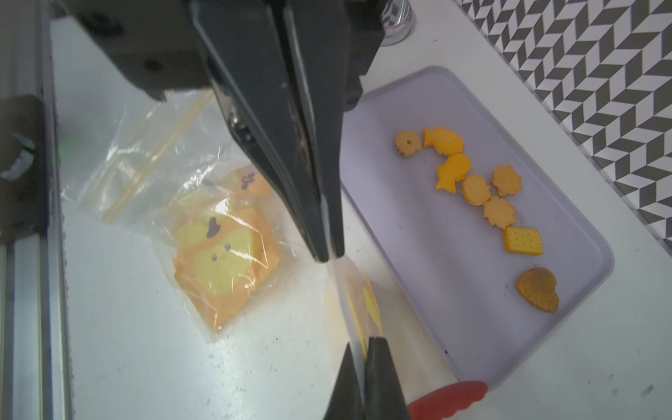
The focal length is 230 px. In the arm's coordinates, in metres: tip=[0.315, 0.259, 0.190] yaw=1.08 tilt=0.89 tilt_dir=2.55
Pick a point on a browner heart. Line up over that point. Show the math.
Browner heart: pixel (538, 289)
Spot straight below the gripper: (331, 338)
Error right in the image ≈ 0.241 m
Error up in the image ≈ 0.052 m
Image right, in the arm's axes = (cos(yaw), sin(yaw)) = (cos(1.08), sin(1.08)) = (0.471, 0.882)
Image up, in the arm's axes = (-sin(yaw), cos(yaw)) = (-0.882, 0.471)
Move = error right × image right + error up × image up = 0.241 × (0.471, 0.882) + 0.052 × (-0.882, 0.471) = (0.068, 0.237) m
Target = tip + move = (0.315, 0.259) + (0.068, 0.237) = (0.383, 0.496) m
Length of the move = √(0.068² + 0.237²) = 0.247 m
Lined up before the move (within 0.02 m)? 0.247 ≥ 0.02, so no
